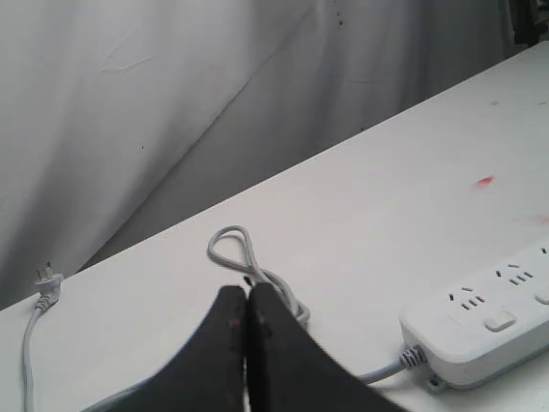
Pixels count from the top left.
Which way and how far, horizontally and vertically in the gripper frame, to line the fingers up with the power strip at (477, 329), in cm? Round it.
Go 15 cm right and 11 cm down.
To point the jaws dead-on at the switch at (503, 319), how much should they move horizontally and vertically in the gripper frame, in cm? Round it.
Go 17 cm right and 11 cm down.
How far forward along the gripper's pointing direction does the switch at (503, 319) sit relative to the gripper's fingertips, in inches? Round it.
Roughly 7 in ahead of the tips.
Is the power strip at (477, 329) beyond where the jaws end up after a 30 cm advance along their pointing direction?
Nope.
